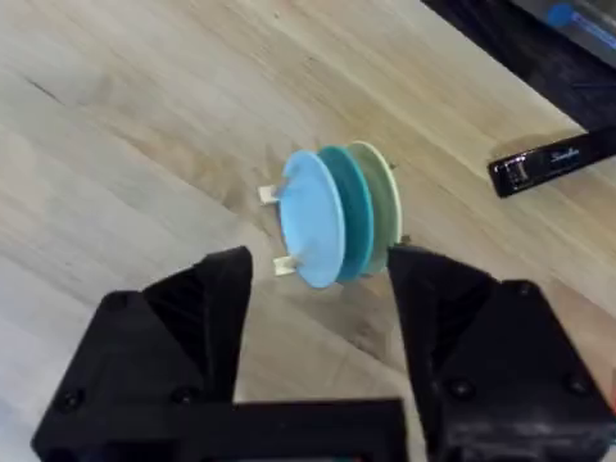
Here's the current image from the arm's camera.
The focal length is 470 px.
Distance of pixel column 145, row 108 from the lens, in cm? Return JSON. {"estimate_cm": 43.2}
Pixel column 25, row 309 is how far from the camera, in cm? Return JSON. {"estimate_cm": 39.2}
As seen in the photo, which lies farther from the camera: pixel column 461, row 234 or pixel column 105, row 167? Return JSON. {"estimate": "pixel column 461, row 234"}
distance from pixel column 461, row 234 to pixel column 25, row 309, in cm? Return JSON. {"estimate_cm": 41.4}
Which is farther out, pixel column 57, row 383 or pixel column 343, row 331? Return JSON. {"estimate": "pixel column 343, row 331"}
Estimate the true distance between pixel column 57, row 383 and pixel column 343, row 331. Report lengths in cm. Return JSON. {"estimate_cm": 24.9}
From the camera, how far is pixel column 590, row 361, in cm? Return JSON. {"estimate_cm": 51.7}
